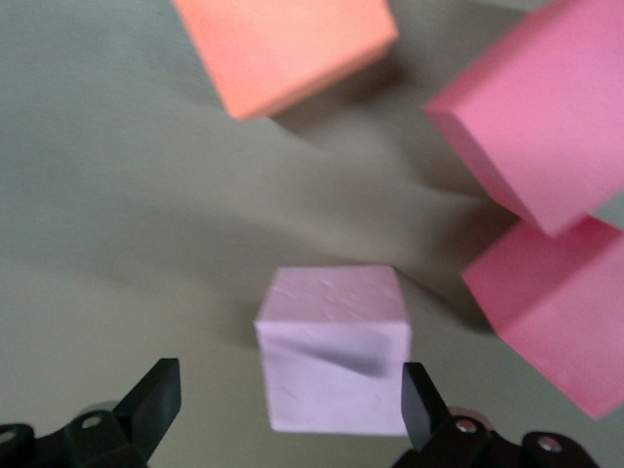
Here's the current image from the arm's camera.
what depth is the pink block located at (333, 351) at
15.9 centimeters
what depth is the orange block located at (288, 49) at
12.5 centimeters
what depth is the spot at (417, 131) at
18.5 centimeters
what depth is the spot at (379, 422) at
16.9 centimeters
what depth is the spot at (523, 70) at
12.0 centimeters
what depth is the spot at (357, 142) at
19.0 centimeters
